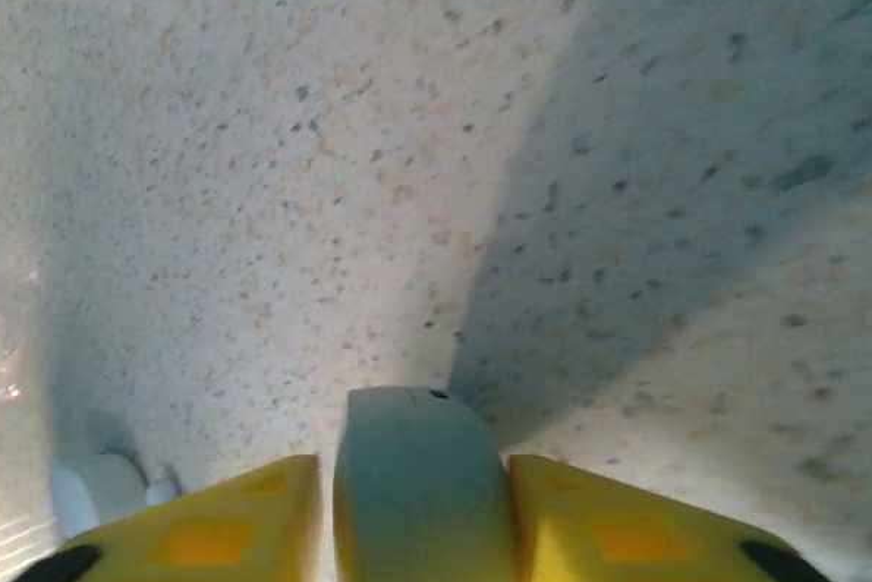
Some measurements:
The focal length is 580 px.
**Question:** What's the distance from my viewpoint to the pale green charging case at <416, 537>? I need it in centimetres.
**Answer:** 7.7 cm

